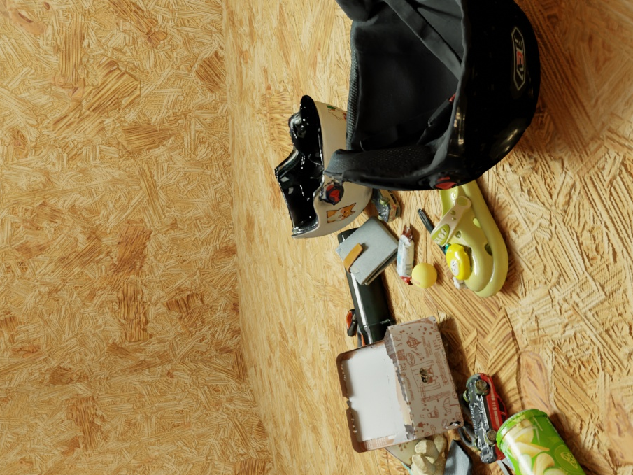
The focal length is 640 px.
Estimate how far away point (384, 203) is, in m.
1.12
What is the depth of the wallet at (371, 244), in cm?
117.4
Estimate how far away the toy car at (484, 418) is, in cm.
87.7
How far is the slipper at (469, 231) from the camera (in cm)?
84.4
